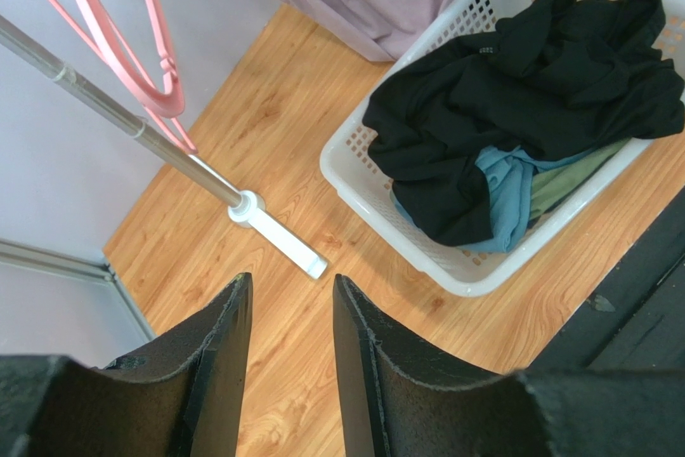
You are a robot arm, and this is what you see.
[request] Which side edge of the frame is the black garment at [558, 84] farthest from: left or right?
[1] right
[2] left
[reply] [2]
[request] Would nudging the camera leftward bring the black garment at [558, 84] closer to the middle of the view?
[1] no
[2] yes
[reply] [1]
